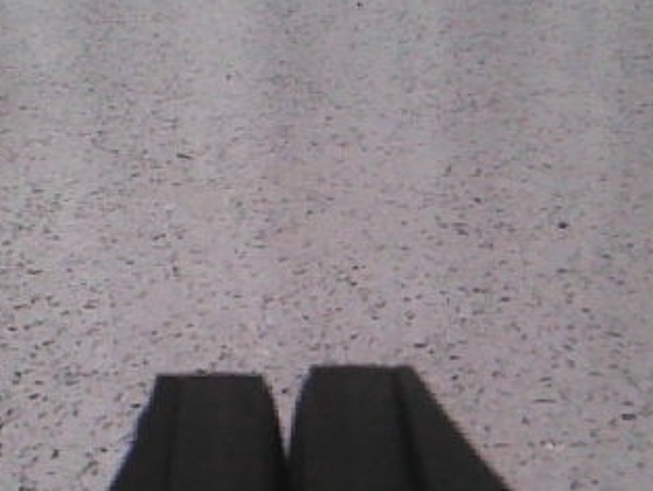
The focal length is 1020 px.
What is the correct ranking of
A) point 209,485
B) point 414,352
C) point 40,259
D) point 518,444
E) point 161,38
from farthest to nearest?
point 161,38 > point 40,259 > point 414,352 > point 518,444 > point 209,485

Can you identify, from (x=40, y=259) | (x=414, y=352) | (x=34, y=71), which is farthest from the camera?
(x=34, y=71)

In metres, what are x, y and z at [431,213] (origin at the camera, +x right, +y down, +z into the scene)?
(0.032, -0.010, 0.311)

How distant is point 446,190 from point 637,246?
60mm

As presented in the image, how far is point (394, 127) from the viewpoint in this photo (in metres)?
0.363

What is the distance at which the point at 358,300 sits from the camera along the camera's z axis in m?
0.272

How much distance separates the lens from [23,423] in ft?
0.762

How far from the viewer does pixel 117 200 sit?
12.56 inches

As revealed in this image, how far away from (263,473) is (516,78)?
330 mm

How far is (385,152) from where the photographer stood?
345mm

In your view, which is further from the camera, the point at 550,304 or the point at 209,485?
the point at 550,304

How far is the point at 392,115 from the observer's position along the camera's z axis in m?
0.371

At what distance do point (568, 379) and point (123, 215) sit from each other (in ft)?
0.464

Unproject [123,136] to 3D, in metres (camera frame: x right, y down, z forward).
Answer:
(-0.072, -0.039, 0.359)

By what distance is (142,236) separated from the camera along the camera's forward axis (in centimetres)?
30.0

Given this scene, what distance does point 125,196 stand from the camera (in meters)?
0.322

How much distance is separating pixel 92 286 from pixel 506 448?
11.9 cm

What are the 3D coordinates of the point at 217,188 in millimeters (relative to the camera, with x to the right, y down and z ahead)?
(-35, -18, 326)

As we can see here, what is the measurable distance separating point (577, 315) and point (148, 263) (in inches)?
4.57

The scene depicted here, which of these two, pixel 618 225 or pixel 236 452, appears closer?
pixel 236 452

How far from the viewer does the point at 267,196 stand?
0.321 metres

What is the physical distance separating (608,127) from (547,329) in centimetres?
12.4

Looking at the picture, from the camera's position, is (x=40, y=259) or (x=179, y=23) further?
(x=179, y=23)
